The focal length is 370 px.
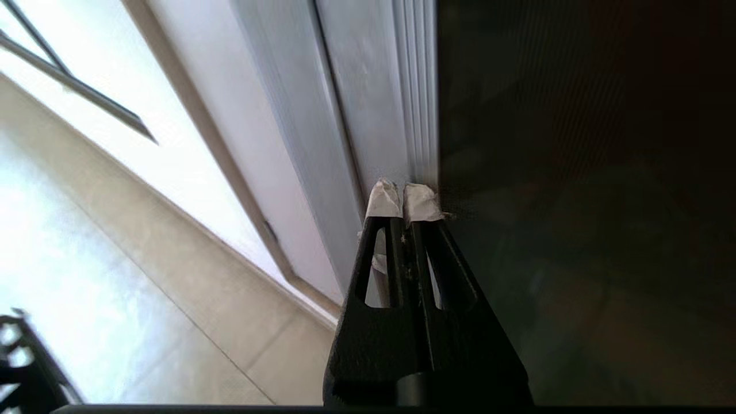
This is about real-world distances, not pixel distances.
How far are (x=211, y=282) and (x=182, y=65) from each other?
1100 mm

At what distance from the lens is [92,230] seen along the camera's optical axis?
5.771ft

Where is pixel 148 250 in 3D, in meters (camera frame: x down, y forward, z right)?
(0.186, 1.665, -1.012)

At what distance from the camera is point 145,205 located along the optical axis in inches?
72.16

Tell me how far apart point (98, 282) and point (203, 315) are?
0.55m

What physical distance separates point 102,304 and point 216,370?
63.5cm

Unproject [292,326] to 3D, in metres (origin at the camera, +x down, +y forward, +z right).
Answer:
(0.432, 1.364, -0.287)

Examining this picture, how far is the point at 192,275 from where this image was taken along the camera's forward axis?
1563 mm

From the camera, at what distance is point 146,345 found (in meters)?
1.38

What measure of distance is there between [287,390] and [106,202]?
1.41 m

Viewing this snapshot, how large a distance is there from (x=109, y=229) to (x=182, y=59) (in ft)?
4.96

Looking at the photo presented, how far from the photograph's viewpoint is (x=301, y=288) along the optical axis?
1.22m

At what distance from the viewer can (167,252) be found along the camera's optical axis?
164.9 cm

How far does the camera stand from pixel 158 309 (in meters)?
1.47

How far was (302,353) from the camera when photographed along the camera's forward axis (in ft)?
4.25

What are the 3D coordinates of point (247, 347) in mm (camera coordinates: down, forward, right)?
(500, 1336, -447)

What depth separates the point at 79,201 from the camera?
1891 millimetres
